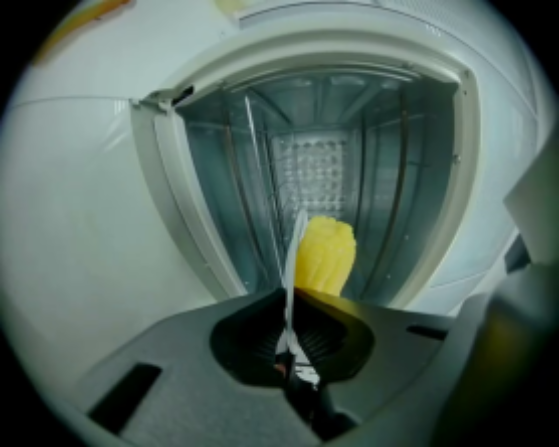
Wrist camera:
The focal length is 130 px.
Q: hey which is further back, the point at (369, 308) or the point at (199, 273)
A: the point at (199, 273)
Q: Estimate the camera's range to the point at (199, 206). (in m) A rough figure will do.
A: 0.13 m
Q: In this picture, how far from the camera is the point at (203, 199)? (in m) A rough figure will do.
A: 0.14 m
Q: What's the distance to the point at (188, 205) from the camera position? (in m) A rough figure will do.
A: 0.13 m
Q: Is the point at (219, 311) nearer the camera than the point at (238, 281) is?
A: yes
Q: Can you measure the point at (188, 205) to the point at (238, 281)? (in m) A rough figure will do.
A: 0.14 m
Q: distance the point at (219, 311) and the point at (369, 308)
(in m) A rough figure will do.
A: 0.09 m
